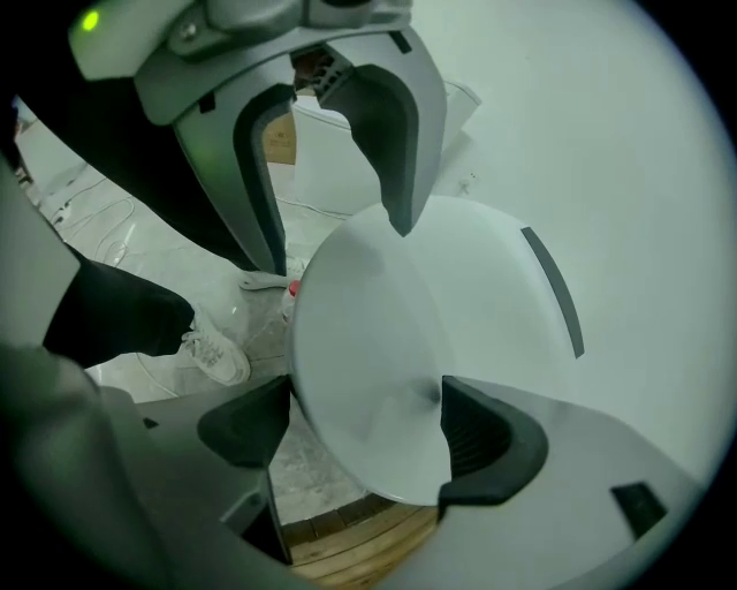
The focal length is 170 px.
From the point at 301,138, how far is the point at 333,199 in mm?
308

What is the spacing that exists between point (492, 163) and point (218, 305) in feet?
3.63

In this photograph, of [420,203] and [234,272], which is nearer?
[420,203]

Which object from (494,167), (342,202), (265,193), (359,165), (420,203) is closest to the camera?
(265,193)

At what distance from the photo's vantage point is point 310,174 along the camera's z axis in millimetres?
653

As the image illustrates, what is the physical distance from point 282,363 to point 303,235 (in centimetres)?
50.0

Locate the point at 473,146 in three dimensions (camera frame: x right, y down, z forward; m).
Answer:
(0.440, -0.595, 0.525)

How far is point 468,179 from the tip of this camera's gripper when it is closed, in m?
0.83

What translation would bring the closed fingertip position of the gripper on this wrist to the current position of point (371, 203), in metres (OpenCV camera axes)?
(0.031, -0.499, 0.717)

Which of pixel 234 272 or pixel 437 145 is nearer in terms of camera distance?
pixel 437 145

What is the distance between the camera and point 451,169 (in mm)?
645

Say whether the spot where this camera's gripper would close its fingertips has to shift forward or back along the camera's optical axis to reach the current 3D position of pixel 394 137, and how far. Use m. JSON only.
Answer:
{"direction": "back", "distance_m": 0.035}

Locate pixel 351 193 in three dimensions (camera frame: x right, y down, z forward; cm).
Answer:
(-7.0, -47.0, 76.2)

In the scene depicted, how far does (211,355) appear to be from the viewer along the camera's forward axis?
36.4cm

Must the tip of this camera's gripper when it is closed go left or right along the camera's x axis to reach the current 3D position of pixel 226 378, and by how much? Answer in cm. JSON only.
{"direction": "left", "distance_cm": 36.2}

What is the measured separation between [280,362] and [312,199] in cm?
71.0

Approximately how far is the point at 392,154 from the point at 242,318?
1.970 ft

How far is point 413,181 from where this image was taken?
0.08 m

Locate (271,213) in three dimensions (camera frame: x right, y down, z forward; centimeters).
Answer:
(-4.5, -3.7, 7.2)

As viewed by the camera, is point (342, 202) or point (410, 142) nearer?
point (410, 142)

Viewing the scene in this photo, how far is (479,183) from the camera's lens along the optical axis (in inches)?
21.86

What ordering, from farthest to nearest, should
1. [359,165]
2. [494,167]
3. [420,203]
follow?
[359,165] → [494,167] → [420,203]

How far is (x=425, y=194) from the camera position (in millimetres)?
94

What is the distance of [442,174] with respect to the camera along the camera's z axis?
693 mm

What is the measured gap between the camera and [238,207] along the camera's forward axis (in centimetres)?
6.3

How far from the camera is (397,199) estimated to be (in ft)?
0.30

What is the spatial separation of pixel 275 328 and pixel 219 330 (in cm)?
18.3
